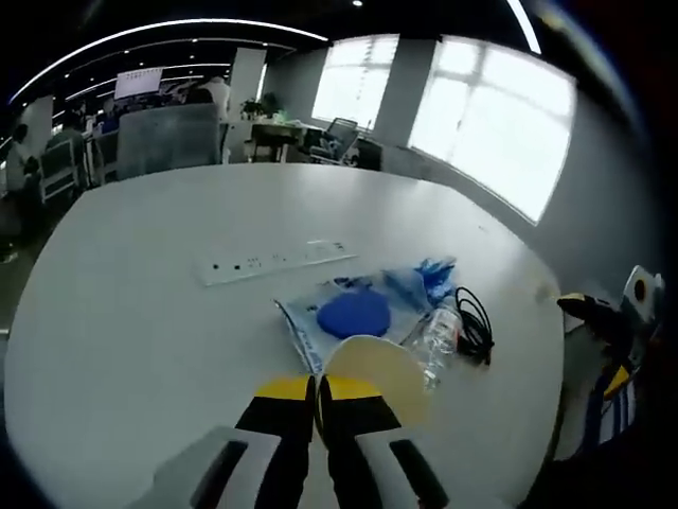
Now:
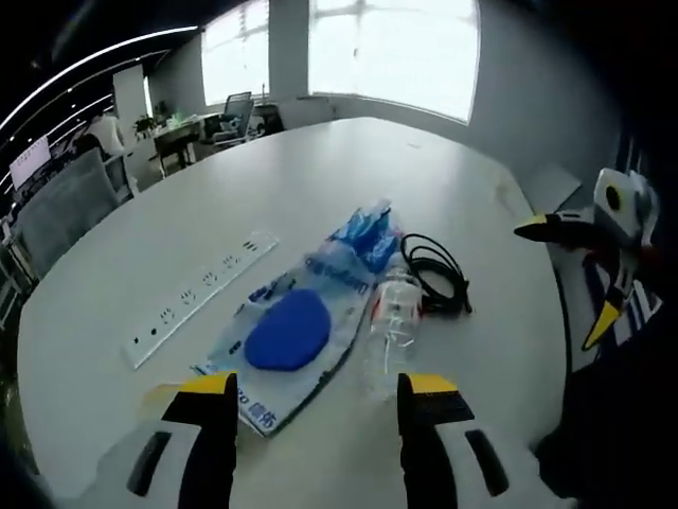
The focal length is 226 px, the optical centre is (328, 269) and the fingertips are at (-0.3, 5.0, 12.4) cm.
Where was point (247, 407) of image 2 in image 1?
[308, 352]
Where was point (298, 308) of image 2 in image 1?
[368, 302]
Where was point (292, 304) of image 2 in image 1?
[365, 298]
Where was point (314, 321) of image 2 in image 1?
[377, 316]
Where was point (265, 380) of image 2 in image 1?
[327, 340]
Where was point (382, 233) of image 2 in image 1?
[442, 282]
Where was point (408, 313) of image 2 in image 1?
[451, 334]
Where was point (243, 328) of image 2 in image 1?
[321, 298]
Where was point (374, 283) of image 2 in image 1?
[429, 310]
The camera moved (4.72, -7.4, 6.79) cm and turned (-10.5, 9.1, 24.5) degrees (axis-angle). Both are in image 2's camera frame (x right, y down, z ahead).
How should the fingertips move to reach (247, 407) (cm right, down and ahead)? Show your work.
In image 1: (308, 352)
Lens distortion: too large to triangulate
Estimated depth ≈ 17.8 cm
Right of the camera ≈ -7.8 cm
Down from the camera ≈ 13.3 cm
Offset = (right, down, depth) - fingertips = (-7.8, 13.3, 17.8) - (-0.3, 5.0, 12.4) = (-7.5, 8.3, 5.4) cm
Would closing now pinch that exact spot? no
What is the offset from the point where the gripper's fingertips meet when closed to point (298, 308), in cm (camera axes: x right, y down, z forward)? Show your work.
In image 1: (368, 302)
Lens distortion: small
With the camera's turn undone = (368, 302) rotated by (10.5, -9.1, -24.5) degrees = (334, 250)
Disparity in y = 250 - 308 = -58 px
Pixels from centre = 250 - 269 = -19 px
Depth = (focal length × move down - pixels from centre × move ahead) / disparity = (226 × (-7.4) - (-19) × 6.79) / (-58) = (-1672.4 - (-129.01)) / (-58) = -1543.39 / (-58) = 26.6 cm
Right of the camera = (x - centre x) × depth / focal length = (298 - 328) × 26.6 / 226 = -3.5 cm
Down from the camera = (y - centre y) × depth / focal length = (308 - 269) × 26.6 / 226 = 4.6 cm
Offset = (right, down, depth) - fingertips = (-3.5, 4.6, 26.6) - (-0.3, 5.0, 12.4) = (-3.2, -0.4, 14.2) cm
Would closing now pinch that exact spot? no
